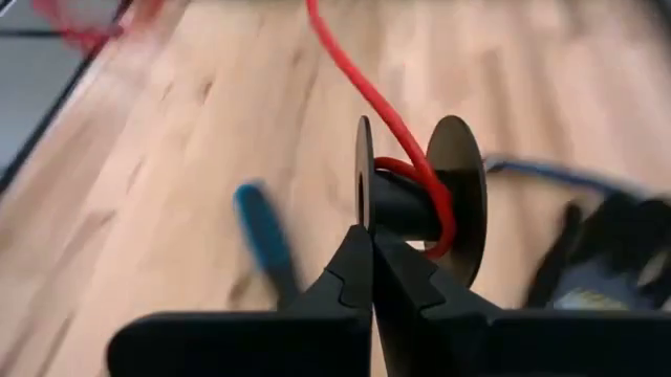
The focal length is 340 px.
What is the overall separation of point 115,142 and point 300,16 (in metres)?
0.294

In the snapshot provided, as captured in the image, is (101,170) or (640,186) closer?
(640,186)

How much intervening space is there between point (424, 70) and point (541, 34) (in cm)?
16.4

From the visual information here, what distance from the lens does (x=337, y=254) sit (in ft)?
0.268

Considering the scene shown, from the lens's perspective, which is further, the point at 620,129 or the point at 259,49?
the point at 259,49

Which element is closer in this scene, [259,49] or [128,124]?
[128,124]

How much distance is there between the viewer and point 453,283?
0.067 m

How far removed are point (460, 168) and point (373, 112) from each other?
26.6 cm

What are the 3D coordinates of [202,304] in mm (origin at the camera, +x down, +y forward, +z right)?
(100, 285, -110)

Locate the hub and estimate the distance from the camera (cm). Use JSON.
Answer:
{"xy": [438, 219], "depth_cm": 12.4}

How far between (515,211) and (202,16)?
1.605 feet

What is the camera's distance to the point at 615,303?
0.812ft

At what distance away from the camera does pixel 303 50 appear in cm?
44.1

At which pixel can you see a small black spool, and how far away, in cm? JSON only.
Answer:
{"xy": [419, 199], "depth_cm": 12.6}

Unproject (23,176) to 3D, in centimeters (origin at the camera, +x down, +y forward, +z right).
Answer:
(-1.1, 36.8, -34.0)

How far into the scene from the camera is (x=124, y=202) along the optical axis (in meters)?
0.342

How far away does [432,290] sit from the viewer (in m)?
0.064

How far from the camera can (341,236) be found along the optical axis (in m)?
0.308

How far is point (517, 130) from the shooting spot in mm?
353
